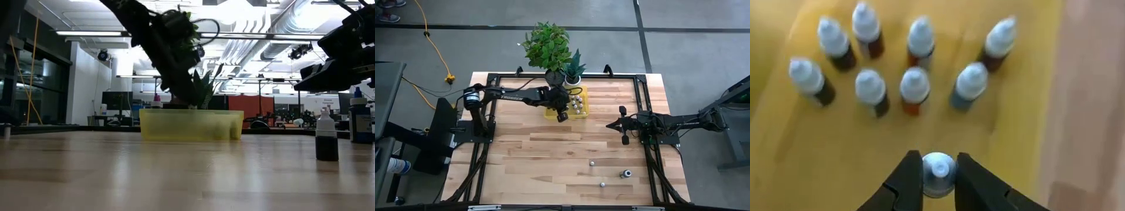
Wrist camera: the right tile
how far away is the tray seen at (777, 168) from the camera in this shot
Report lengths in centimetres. Maybe 17.7 cm.
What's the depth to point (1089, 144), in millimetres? About 201 mm.
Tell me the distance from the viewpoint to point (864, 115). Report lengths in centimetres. 19.4 cm.
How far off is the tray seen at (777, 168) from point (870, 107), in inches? roughly 3.2 in
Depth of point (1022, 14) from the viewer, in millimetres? 234 mm from the camera.
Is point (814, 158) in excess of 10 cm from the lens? Yes
